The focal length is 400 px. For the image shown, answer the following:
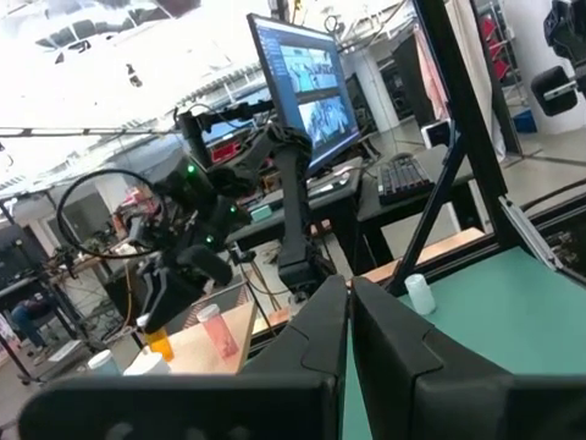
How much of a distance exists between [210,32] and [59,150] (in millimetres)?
2186

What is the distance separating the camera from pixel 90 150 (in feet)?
15.48

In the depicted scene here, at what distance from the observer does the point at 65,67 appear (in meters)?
4.32

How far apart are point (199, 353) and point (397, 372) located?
1.668 ft

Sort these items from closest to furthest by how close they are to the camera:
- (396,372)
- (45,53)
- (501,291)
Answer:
(396,372) < (501,291) < (45,53)

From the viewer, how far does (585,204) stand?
2.232 feet

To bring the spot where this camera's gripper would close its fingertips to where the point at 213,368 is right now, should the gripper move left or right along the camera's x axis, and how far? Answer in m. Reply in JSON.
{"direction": "left", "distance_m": 0.110}

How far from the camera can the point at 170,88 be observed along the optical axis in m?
4.62

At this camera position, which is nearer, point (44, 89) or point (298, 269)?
point (298, 269)

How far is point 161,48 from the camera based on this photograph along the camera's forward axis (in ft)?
14.73

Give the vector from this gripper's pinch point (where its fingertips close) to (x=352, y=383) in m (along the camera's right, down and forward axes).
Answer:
(0.070, 0.215, 0.453)

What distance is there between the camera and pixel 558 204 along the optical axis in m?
0.71

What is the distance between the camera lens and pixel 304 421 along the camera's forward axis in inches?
1.40

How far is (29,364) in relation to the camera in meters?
4.02

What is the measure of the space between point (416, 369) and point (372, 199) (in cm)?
115.4

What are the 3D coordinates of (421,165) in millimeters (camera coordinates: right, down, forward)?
(417, -175, 1261)

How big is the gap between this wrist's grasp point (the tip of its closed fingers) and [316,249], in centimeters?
63.7

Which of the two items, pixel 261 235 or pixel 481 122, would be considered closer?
pixel 481 122

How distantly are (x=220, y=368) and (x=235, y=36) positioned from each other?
4.65 m

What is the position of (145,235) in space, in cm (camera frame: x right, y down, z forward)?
(-17.9, 1.9, 49.2)

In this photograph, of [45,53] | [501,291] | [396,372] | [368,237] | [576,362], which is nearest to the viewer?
[396,372]

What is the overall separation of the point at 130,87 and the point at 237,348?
4739mm

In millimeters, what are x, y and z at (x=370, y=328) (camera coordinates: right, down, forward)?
(16, 22, 81)

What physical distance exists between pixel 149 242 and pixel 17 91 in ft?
15.20

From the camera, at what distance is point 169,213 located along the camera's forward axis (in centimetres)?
51.5

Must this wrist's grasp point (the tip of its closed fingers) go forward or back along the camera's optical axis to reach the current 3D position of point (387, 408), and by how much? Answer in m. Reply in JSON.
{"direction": "back", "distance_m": 0.039}

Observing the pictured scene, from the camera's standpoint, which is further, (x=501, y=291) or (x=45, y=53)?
(x=45, y=53)
